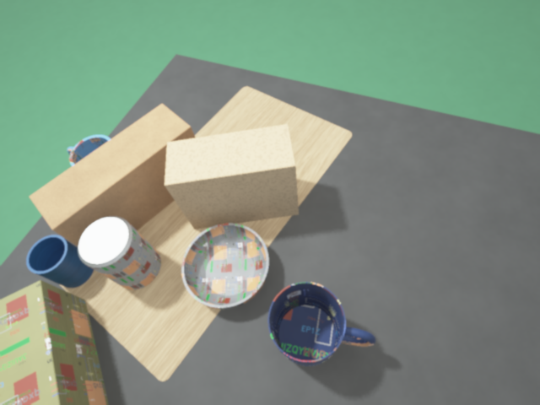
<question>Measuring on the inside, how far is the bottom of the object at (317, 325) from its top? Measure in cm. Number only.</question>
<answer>9.5</answer>
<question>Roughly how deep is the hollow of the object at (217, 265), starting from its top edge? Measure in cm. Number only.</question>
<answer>3.6</answer>
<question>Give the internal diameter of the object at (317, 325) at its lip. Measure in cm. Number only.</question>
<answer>8.5</answer>
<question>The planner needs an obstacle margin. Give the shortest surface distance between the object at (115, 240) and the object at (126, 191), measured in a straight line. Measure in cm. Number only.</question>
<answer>2.1</answer>
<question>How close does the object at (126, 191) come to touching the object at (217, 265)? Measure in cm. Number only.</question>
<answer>10.7</answer>
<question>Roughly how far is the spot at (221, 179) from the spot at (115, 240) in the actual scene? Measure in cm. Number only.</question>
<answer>16.1</answer>
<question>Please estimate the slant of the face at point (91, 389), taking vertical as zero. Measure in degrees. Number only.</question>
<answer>0</answer>
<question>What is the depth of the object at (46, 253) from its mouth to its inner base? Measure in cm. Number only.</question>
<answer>7.0</answer>
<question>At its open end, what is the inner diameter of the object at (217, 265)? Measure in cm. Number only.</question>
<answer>12.1</answer>
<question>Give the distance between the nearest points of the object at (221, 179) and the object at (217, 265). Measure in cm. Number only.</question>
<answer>1.7</answer>
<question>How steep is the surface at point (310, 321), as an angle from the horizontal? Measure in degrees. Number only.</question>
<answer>0</answer>
